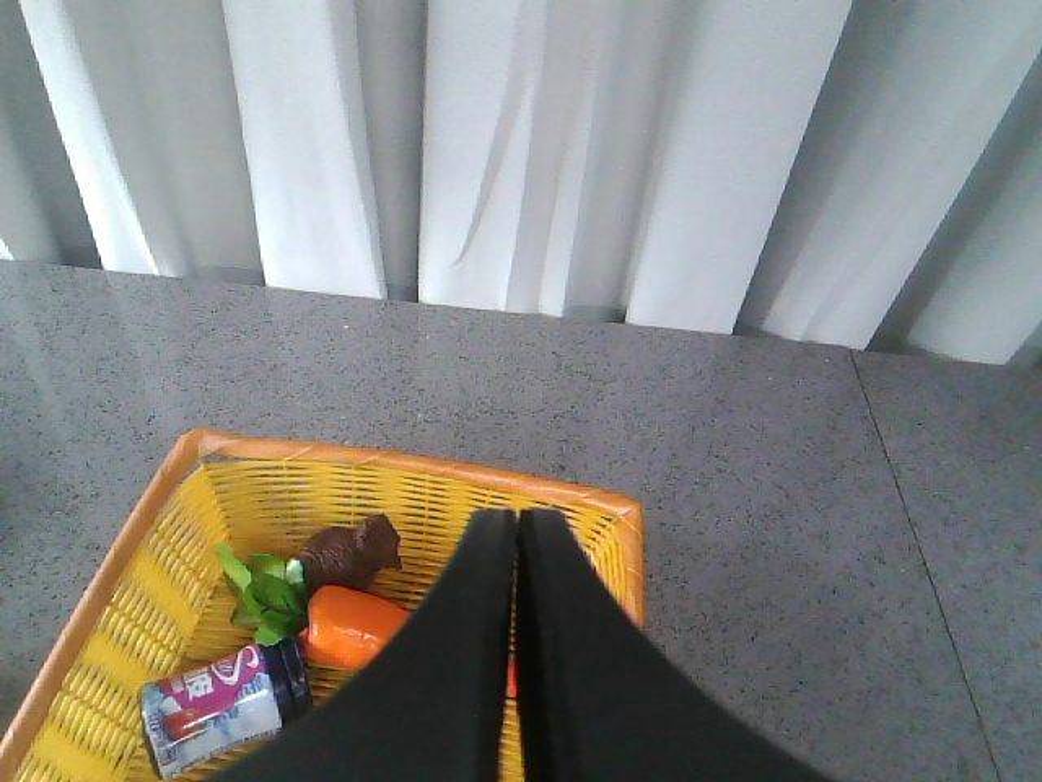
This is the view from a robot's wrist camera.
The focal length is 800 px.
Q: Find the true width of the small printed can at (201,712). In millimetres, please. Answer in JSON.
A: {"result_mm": 41}
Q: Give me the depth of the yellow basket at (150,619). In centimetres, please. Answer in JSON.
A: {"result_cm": 44.1}
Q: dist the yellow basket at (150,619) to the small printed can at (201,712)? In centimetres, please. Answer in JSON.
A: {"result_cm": 6.8}
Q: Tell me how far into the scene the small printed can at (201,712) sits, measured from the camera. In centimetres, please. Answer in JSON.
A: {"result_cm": 40.1}
